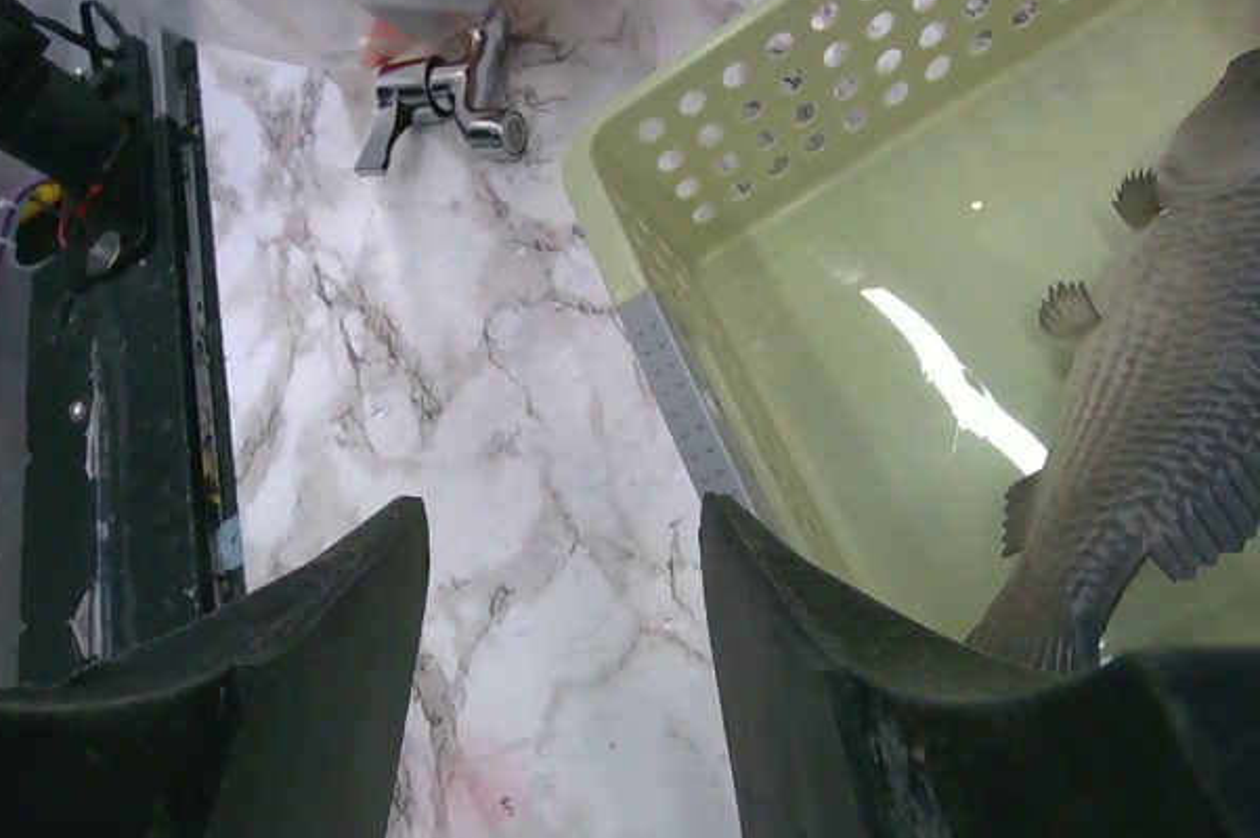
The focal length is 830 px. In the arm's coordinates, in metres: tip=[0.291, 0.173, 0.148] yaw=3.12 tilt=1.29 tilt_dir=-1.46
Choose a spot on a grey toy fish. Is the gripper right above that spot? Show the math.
Grey toy fish: at (1149, 476)
Where the gripper would land: (754, 613)
Error right in the picture ≈ 0.106 m
Error up in the picture ≈ 0.015 m
Picture right, in the arm's axes = (cos(yaw), sin(yaw)) = (cos(3.12), sin(3.12)) = (-1.000, 0.022)
Picture up, in the arm's axes = (-sin(yaw), cos(yaw)) = (-0.022, -1.000)
Move = error right * picture right + error up * picture up = 0.106 * (-1.000, 0.022) + 0.015 * (-0.022, -1.000) = (-0.106, -0.013) m
New position = tip + move = (0.291, 0.173) + (-0.106, -0.013) = (0.185, 0.160) m
Length of the move = sqrt((-0.106)^2 + (-0.013)^2) = 0.107 m
Lined up (within 0.02 m)? 0.107 >= 0.02, so no
